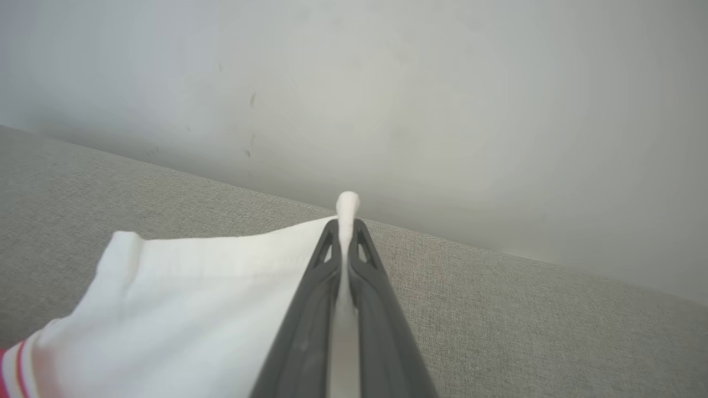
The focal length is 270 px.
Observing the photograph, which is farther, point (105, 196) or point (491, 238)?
point (491, 238)

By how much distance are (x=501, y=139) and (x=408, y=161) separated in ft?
0.310

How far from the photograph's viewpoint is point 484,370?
6.24 inches

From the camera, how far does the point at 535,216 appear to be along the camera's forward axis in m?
0.309

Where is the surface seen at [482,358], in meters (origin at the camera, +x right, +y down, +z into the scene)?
(0.080, 0.098, 0.163)

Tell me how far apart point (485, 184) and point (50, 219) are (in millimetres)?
394

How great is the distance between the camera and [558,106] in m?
0.220

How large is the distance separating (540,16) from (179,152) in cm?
46.0

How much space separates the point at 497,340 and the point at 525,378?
0.078 ft

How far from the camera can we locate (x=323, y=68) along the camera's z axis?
0.255m

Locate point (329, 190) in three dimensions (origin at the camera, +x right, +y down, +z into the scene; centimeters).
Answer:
(-3.1, -1.0, 37.7)

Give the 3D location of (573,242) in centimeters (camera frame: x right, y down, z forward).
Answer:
(27.0, 5.5, 32.2)

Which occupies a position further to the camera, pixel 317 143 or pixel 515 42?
pixel 317 143

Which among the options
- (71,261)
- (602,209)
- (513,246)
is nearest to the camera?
(71,261)

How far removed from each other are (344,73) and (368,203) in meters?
0.177

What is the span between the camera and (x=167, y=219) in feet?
0.689

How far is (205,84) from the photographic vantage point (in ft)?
1.003

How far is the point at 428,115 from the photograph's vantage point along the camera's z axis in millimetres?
259

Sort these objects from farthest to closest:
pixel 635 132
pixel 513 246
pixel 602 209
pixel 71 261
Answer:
pixel 513 246 > pixel 602 209 > pixel 635 132 > pixel 71 261

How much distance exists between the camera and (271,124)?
1.057 feet

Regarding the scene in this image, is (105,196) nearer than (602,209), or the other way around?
(105,196)

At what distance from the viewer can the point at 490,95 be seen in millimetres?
230

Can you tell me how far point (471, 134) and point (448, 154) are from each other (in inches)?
1.25
